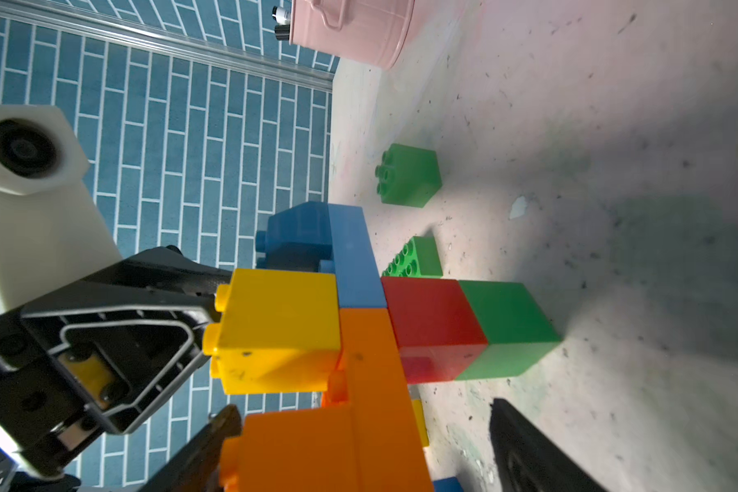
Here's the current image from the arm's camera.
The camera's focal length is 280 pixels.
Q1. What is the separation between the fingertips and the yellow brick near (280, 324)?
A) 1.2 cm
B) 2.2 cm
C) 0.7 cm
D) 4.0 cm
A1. D

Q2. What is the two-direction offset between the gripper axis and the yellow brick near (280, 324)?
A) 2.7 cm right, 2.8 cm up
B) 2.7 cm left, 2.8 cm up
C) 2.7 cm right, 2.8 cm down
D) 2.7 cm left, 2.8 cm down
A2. B

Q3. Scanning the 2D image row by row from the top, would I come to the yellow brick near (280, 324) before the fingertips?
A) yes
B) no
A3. A

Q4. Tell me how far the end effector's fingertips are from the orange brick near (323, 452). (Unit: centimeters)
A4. 3.1 cm

